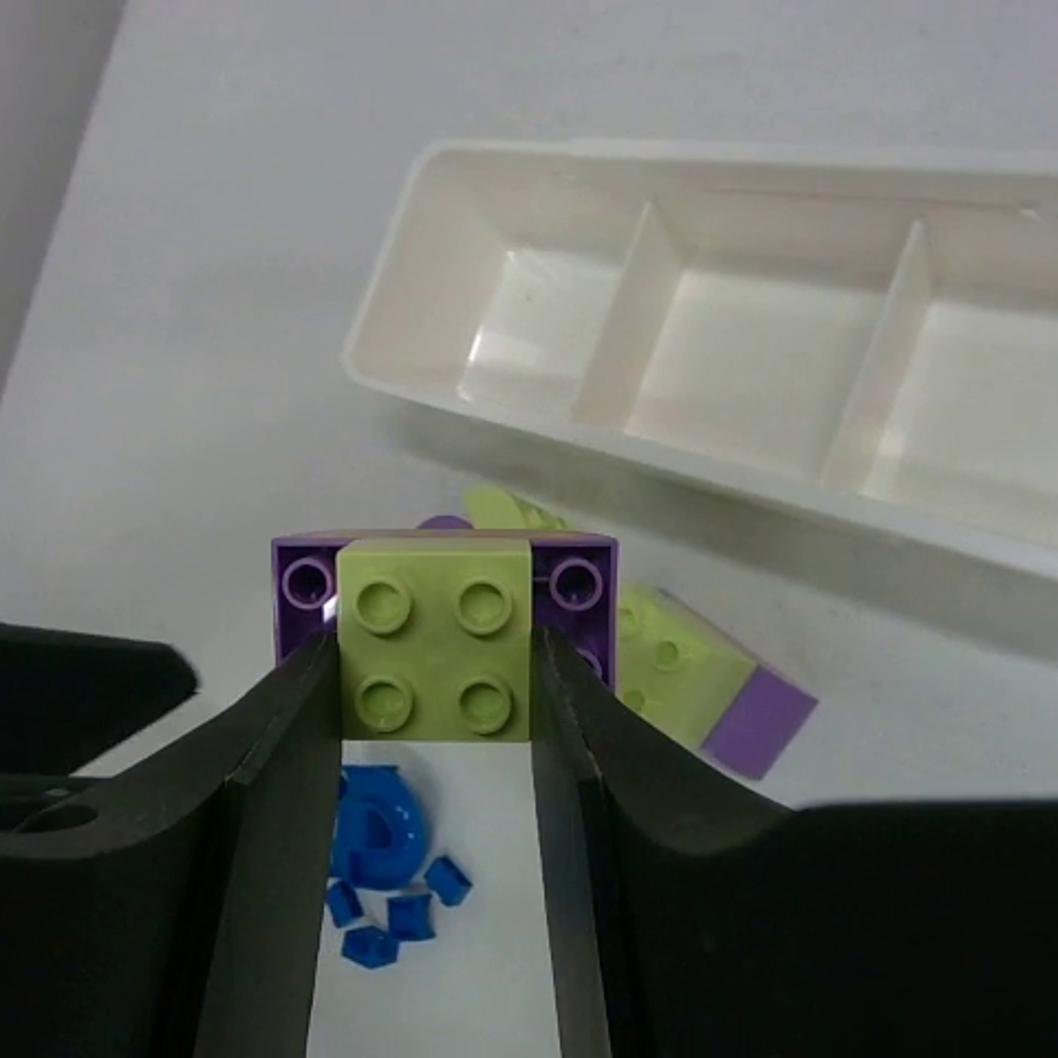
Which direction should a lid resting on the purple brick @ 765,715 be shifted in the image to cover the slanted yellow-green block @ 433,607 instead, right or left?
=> Left
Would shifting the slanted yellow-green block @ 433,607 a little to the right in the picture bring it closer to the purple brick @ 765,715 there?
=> Yes
